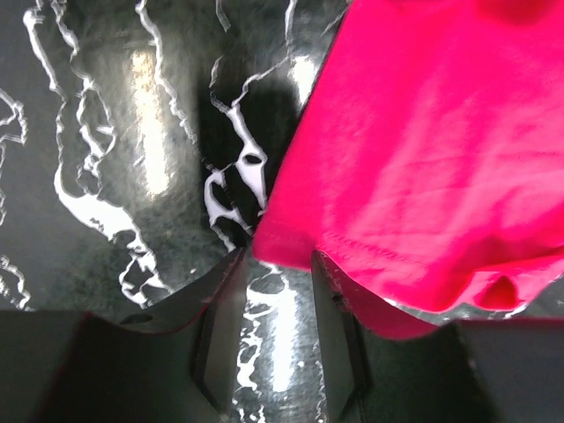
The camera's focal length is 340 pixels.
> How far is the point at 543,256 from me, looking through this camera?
15.6 cm
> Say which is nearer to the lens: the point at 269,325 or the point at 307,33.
the point at 307,33
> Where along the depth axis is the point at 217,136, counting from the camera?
12.7 cm
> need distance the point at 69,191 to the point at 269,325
10.8 cm
